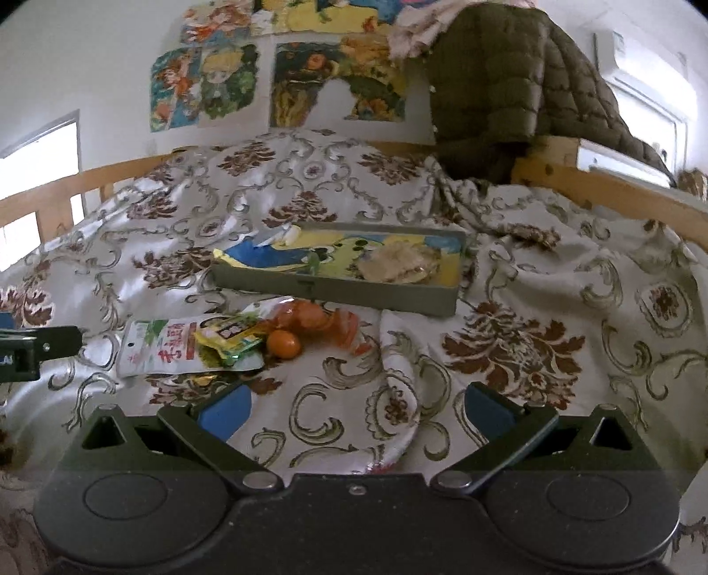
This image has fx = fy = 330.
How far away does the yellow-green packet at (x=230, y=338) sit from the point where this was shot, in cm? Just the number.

30.8

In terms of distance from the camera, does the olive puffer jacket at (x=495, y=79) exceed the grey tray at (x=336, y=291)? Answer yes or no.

Yes.

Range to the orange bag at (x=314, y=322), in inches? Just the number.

13.0

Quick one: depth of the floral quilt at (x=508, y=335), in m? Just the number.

0.331

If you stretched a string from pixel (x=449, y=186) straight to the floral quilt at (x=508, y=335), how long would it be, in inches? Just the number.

22.5

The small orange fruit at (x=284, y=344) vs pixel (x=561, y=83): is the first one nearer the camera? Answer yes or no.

Yes.

